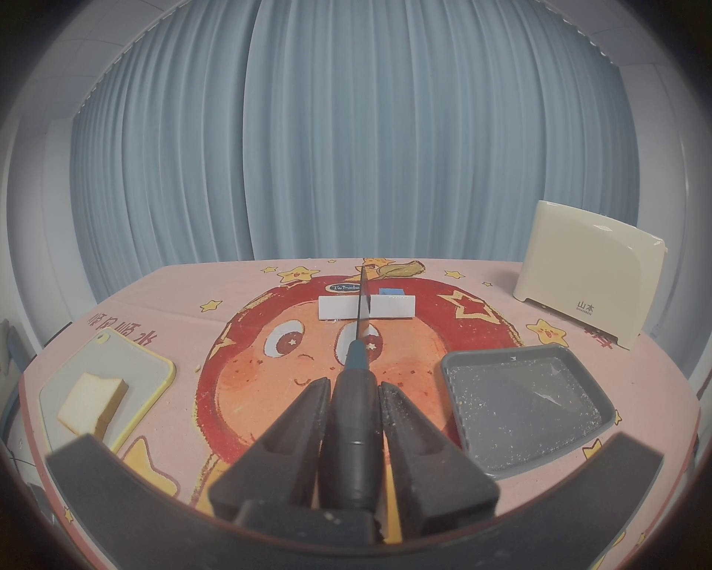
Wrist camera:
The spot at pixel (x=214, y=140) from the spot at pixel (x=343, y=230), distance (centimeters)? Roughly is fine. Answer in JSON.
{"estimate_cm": 85}

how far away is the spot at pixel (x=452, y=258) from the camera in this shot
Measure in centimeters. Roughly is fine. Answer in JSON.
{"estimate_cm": 94}

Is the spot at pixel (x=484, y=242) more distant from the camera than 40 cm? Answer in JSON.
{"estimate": true}

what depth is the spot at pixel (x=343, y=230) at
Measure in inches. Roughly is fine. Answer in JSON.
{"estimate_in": 36}

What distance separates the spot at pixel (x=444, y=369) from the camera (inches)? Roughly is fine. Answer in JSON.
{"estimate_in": 6}

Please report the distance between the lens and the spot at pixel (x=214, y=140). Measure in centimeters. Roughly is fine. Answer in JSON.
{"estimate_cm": 70}

